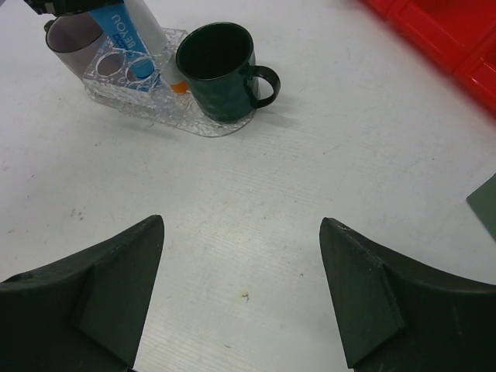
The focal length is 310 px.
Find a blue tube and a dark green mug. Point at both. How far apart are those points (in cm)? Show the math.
Blue tube: pixel (112, 18), depth ≈ 34.4 cm
Dark green mug: pixel (215, 56), depth ≈ 38.5 cm
Offset in the image plane ≈ 11.6 cm
Depth offset = 38.5 − 34.4 = 4.1 cm
Distance = √(offset in the image plane² + depth offset²) = √(11.6² + 4.1²) = 12.3 cm
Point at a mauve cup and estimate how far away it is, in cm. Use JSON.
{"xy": [74, 38], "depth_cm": 43.3}
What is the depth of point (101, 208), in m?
0.383
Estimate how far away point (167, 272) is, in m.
0.335
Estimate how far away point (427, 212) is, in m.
0.314
